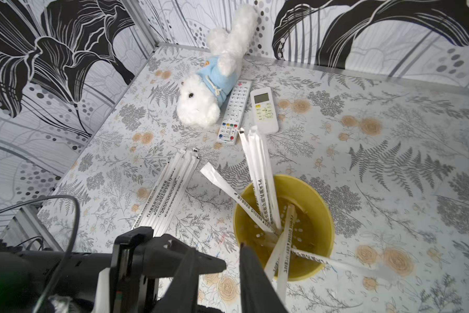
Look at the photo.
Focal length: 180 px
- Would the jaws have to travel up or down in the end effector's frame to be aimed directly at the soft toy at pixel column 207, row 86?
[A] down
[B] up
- [B] up
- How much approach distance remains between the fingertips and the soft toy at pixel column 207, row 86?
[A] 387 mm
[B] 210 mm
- [A] 387 mm
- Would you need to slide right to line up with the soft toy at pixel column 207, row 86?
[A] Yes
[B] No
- [B] No
